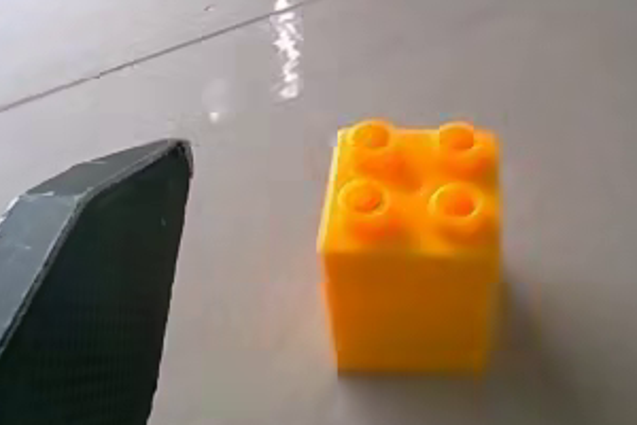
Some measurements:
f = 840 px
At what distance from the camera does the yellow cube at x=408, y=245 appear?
Its depth is about 141 mm.

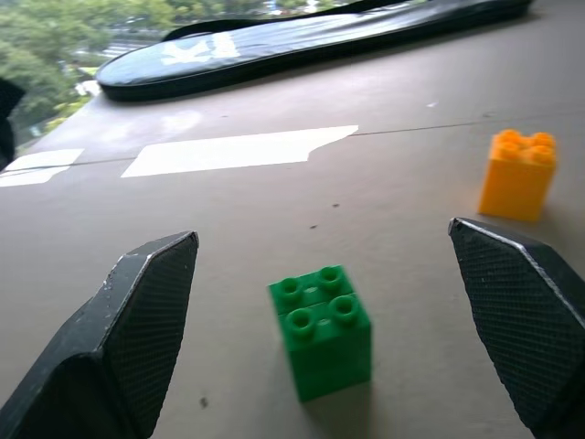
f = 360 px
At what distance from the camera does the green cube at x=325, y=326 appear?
Its depth is about 120 mm.

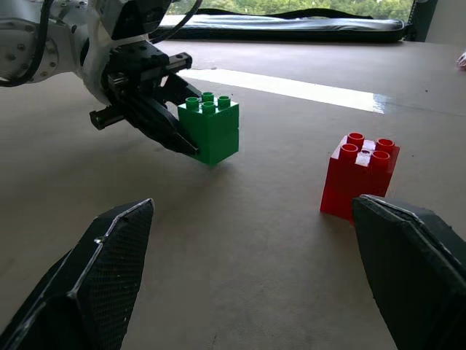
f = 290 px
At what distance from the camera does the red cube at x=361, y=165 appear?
Its depth is about 156 mm.

